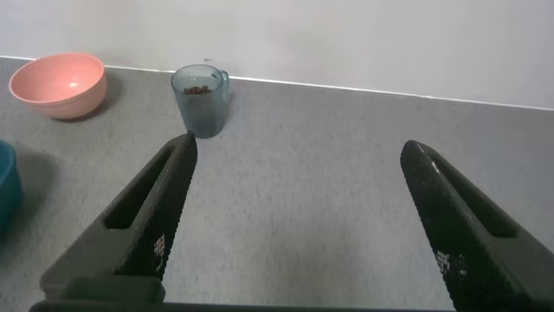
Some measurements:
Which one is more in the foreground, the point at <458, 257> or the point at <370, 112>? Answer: the point at <458, 257>
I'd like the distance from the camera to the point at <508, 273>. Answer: 3 in
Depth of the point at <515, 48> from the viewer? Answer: 22 in
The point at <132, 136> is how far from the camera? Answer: 20 in
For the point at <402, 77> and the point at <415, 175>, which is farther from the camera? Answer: the point at <402, 77>
